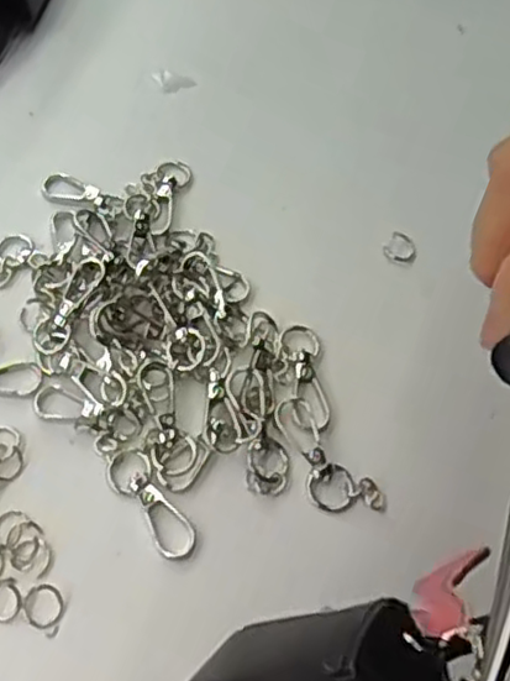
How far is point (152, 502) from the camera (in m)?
0.259
